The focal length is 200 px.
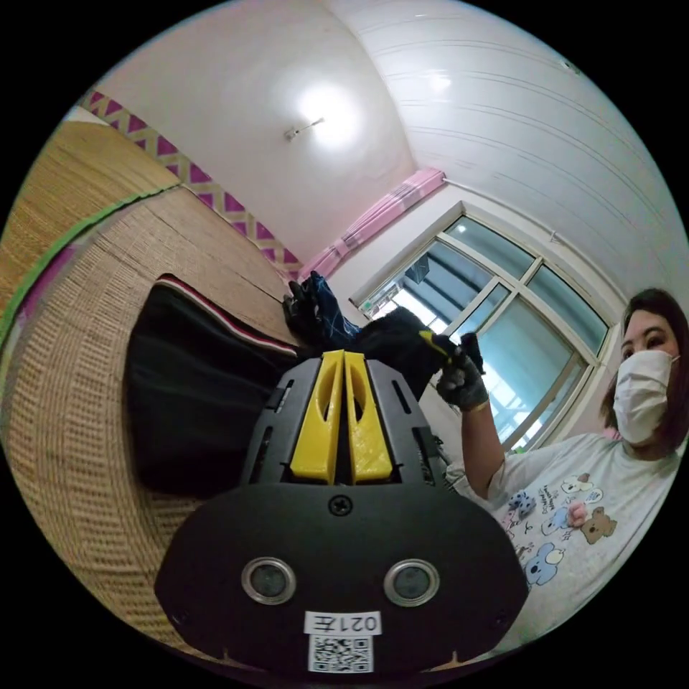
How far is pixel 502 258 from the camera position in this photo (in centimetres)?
147.3

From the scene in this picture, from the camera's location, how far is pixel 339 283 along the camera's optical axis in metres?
1.906

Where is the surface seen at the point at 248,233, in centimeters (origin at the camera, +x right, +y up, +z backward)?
(-89.0, 105.4, -151.4)

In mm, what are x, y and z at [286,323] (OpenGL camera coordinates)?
(-201, 91, -638)

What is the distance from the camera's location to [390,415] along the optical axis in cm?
7.9

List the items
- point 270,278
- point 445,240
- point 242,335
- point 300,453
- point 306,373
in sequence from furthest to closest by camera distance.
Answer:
point 445,240 → point 270,278 → point 242,335 → point 306,373 → point 300,453

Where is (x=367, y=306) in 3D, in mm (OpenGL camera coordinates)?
(179, 408, -1832)

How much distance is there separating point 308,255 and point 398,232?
975 mm

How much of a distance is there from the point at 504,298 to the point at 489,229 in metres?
0.868

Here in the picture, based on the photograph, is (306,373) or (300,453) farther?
(306,373)

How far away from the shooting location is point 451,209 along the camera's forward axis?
1.655 meters

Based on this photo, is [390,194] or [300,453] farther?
[390,194]

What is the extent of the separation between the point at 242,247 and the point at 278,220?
826 mm

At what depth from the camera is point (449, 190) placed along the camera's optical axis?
5.553ft

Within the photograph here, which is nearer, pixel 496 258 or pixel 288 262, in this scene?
pixel 496 258

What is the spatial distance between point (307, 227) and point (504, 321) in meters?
2.005

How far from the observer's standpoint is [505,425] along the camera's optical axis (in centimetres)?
120.5

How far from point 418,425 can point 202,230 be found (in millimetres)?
927

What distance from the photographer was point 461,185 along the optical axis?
1.571m

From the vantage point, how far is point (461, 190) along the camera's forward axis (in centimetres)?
163.0

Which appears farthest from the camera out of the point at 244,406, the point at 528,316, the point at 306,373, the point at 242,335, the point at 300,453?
the point at 528,316

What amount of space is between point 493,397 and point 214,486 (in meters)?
1.741

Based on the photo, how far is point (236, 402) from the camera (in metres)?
0.204
